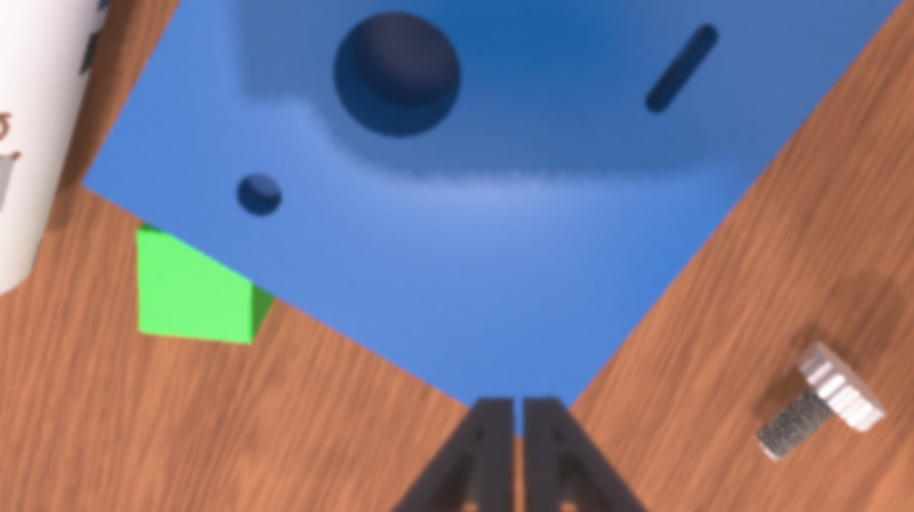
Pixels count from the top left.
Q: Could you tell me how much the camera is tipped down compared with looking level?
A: 66 deg
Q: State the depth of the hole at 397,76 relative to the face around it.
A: 1.0 inches
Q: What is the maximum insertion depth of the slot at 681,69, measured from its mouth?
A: 0.4 inches
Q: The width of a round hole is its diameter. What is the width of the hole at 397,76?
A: 1.0 inches
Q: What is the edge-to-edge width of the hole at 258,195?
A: 0.4 inches
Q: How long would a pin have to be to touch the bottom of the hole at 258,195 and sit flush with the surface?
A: 0.4 inches
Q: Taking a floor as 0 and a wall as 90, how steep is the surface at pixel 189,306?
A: 0 deg
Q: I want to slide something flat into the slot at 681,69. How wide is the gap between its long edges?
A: 0.2 inches
